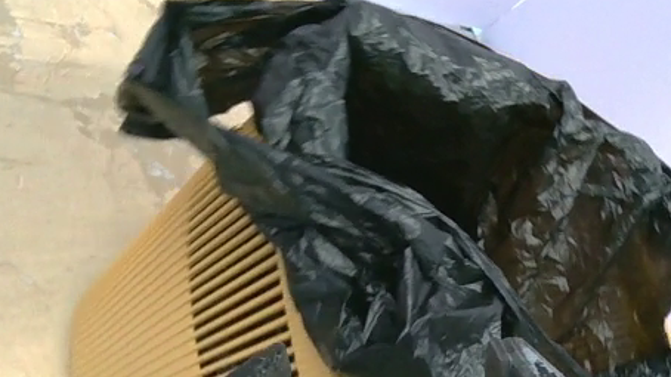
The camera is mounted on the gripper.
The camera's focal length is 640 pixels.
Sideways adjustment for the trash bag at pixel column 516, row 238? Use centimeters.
5.5 right
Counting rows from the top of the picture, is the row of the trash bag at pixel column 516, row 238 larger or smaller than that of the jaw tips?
smaller
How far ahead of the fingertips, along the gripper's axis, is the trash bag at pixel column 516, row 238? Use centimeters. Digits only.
15.6
